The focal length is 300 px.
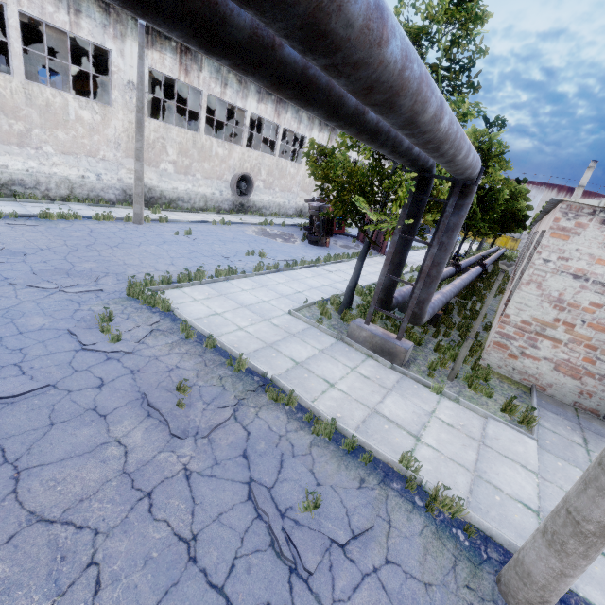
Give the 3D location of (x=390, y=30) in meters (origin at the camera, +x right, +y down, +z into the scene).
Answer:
(0.64, -1.96, 2.18)

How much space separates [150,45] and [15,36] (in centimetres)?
630

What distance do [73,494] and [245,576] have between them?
2273 mm

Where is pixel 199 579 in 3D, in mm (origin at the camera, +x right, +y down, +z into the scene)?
(-1080, 2922, 3186)

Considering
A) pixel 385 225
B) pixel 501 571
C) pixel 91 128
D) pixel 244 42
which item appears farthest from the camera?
pixel 91 128

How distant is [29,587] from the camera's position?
112 inches

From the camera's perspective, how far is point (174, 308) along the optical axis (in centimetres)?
820

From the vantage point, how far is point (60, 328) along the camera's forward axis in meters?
6.54

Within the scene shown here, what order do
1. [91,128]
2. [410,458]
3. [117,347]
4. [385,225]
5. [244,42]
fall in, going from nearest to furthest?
[244,42] < [410,458] < [117,347] < [385,225] < [91,128]

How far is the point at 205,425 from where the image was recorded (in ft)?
16.3

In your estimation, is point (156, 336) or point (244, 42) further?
point (156, 336)

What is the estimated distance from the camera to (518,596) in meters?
3.50

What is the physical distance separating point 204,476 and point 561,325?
9449 mm

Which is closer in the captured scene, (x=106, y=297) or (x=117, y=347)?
(x=117, y=347)

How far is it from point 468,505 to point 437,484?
74 centimetres

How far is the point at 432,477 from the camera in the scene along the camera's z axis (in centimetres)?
507

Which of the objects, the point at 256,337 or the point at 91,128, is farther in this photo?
the point at 91,128

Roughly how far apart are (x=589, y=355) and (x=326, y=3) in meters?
10.2

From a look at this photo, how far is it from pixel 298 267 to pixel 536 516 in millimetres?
11833

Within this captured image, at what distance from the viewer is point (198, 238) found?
1608 cm

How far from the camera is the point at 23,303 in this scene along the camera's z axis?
7.06 metres

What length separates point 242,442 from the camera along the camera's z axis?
4871 millimetres

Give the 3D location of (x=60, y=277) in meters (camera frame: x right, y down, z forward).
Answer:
(-6.94, -0.72, 8.66)
